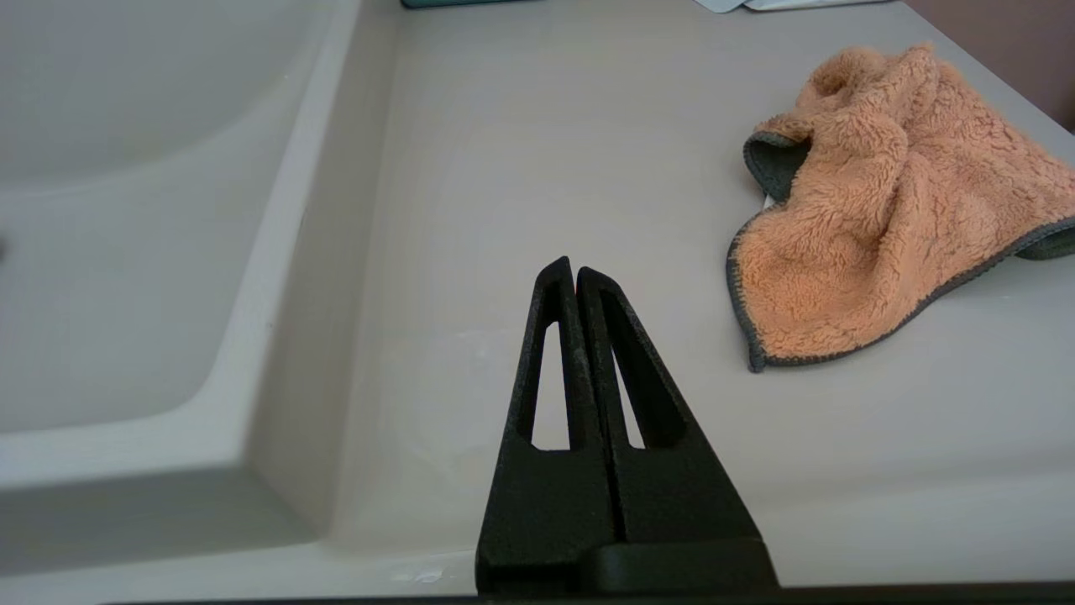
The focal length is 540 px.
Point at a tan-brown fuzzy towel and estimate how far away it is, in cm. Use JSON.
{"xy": [890, 211], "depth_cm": 22.4}
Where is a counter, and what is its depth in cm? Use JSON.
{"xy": [588, 151], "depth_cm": 29.2}
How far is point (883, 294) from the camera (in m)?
0.210
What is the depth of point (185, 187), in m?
0.352
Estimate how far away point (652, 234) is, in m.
0.254
